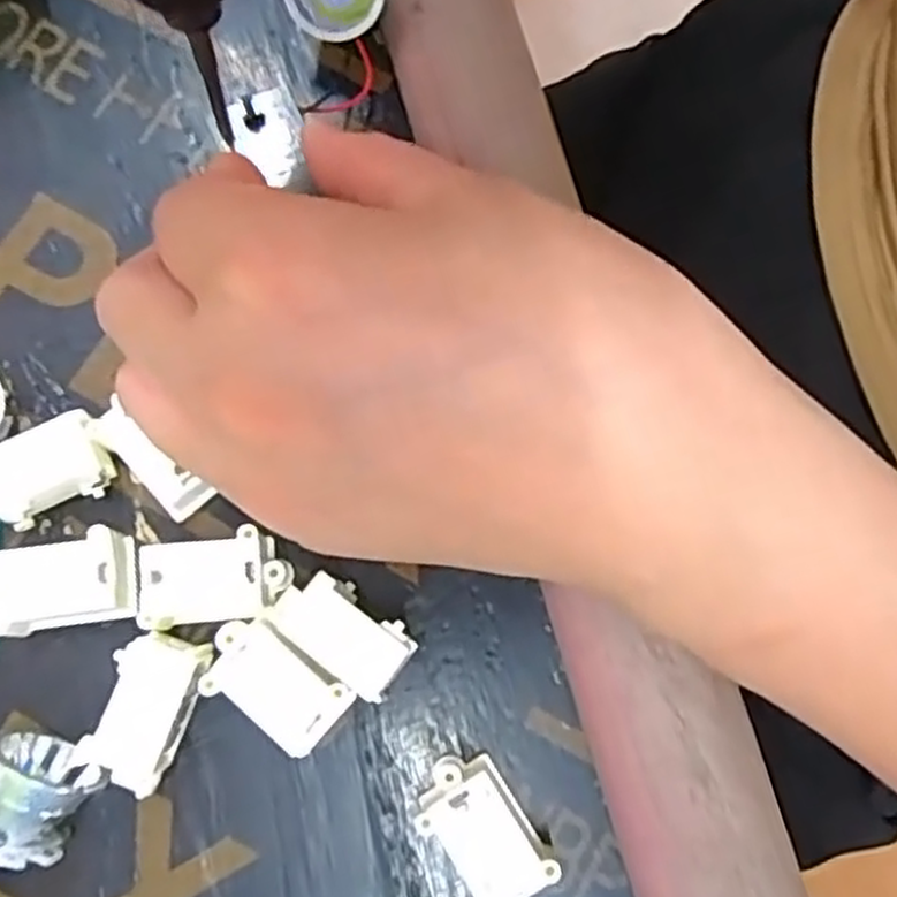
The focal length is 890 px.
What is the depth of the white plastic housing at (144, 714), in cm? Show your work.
Edge pixels: (174, 636), (114, 784)
Physical span ≈ 3.2 cm
Span in the image = √((174 - 114)² + (784 - 636)²) = 160 px
Distance = focal length × physical span / span in the image = 890 × 3.2 / 160 = 17.8 cm
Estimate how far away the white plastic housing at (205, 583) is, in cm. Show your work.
Edge pixels: (138, 602), (293, 571)
Physical span ≈ 3.3 cm
Span in the image = √((293 - 138)² + (602 - 571)²) = 158 px
Distance = focal length × physical span / span in the image = 890 × 3.3 / 158 = 18.6 cm
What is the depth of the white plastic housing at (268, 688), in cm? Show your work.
Edge pixels: (215, 635), (333, 727)
Physical span ≈ 3.0 cm
Span in the image = √((333 - 215)² + (727 - 635)²) = 150 px
Distance = focal length × physical span / span in the image = 890 × 3.0 / 150 = 17.8 cm
